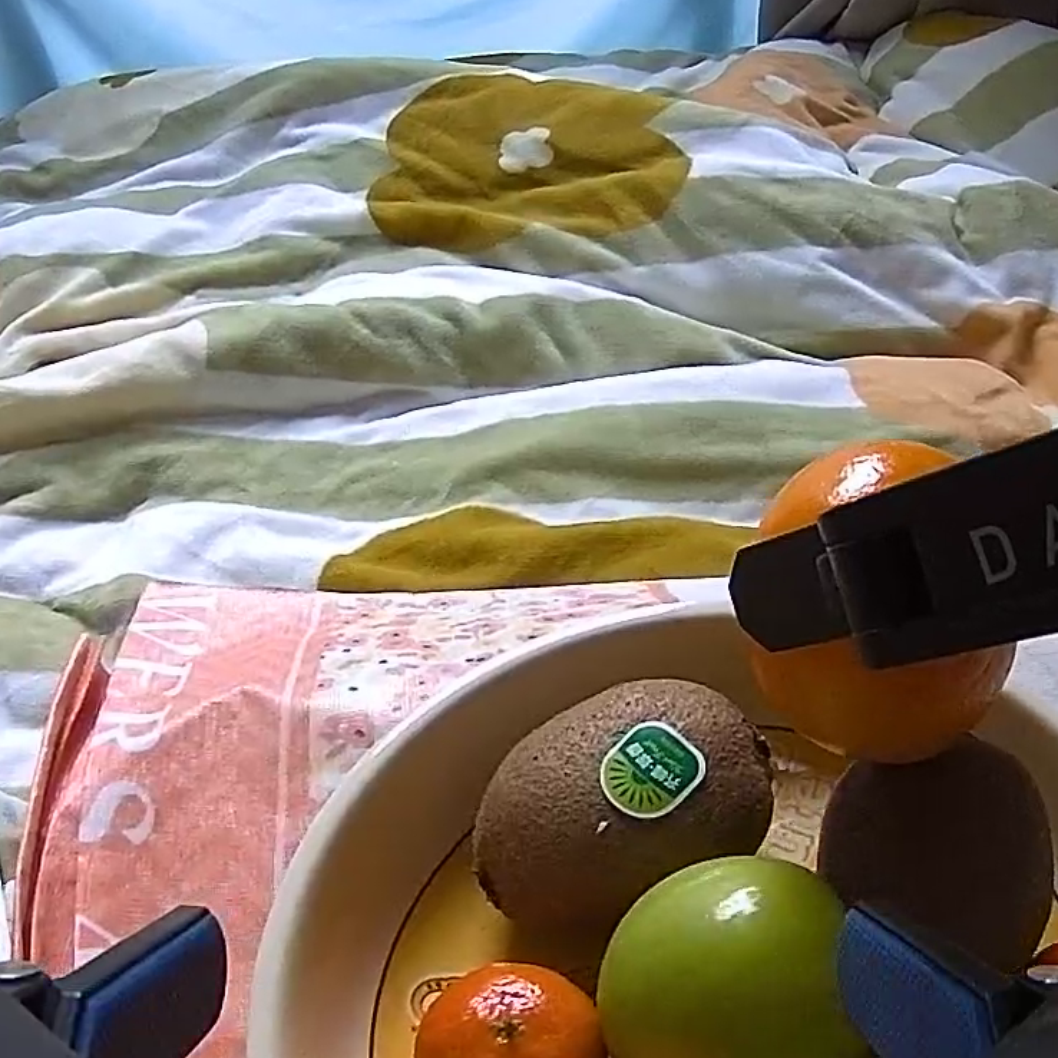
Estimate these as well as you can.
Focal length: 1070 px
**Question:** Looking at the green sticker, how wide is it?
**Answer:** 1.9 cm

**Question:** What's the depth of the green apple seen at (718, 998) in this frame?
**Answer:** 17.5 cm

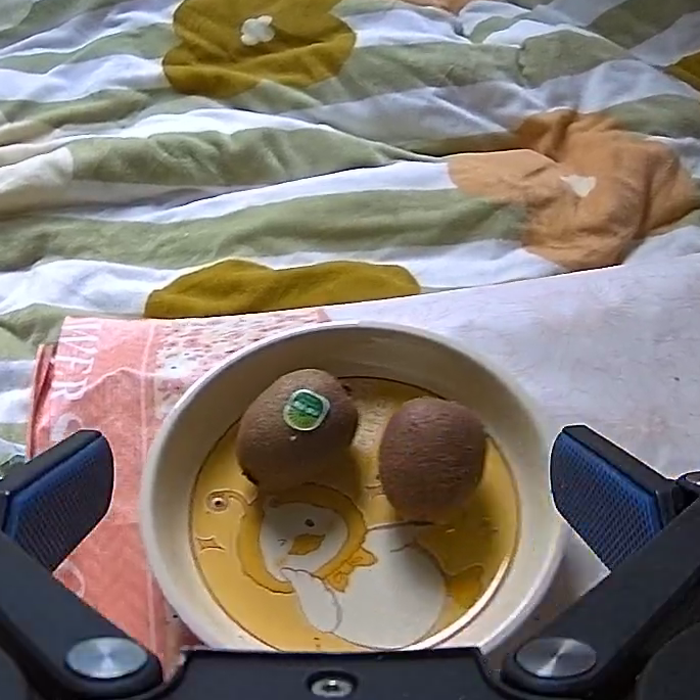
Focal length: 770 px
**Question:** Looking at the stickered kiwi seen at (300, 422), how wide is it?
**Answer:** 6.4 cm

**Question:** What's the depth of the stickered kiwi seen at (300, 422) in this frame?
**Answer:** 35.3 cm

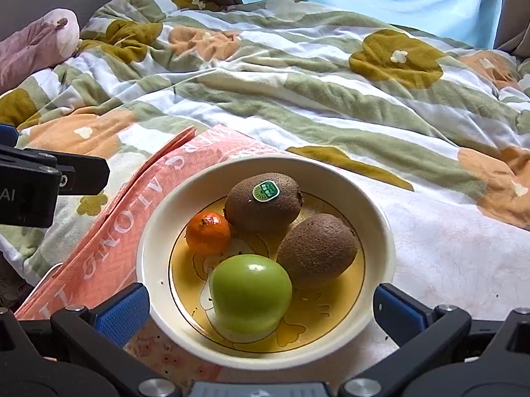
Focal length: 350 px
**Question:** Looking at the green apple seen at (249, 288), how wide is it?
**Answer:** 5.2 cm

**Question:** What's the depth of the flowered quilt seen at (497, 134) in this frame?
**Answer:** 61.8 cm

